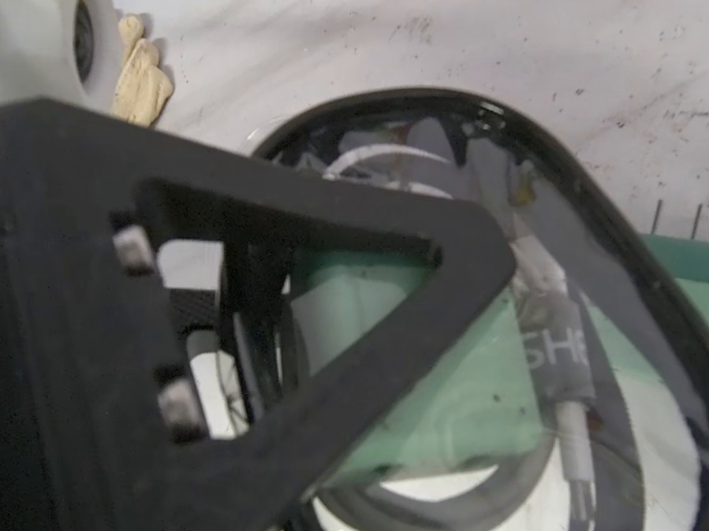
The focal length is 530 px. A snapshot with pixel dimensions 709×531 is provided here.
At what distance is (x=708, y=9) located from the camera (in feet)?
0.73

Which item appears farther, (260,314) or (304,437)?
(260,314)

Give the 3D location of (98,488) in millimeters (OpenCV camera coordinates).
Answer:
(-26, 21, 53)

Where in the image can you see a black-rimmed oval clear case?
(688, 376)

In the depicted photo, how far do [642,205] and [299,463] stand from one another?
0.20 meters

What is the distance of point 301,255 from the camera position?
0.323 ft

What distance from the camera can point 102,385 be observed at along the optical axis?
0.06 m

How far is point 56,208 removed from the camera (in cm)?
6.8

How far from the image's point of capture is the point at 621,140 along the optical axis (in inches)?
8.85

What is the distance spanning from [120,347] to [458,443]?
57 mm

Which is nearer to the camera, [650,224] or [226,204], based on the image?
[226,204]

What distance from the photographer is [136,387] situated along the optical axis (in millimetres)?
60

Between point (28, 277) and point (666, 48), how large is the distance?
250 mm

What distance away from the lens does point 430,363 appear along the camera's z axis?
0.08 meters

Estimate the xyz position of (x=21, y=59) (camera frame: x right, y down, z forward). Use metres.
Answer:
(-0.069, -0.039, 0.115)

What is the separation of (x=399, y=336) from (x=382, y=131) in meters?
0.05

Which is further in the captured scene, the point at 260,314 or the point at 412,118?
the point at 412,118

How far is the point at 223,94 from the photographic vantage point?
370 millimetres
